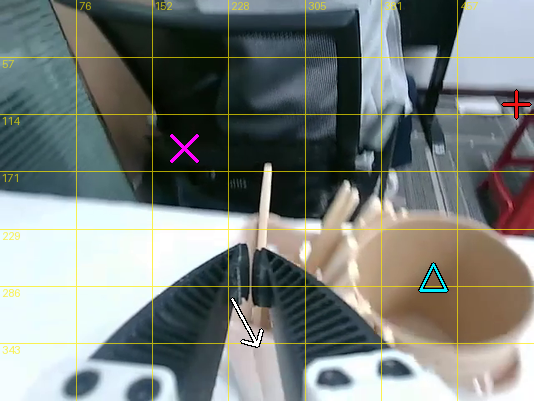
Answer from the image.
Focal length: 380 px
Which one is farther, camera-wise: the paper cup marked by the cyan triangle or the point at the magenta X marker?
The point at the magenta X marker.
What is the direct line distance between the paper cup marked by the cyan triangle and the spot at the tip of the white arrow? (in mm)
Approximately 101 mm.
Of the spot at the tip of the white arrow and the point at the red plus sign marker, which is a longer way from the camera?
The point at the red plus sign marker.
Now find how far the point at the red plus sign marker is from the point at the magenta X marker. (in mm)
Approximately 1900 mm.
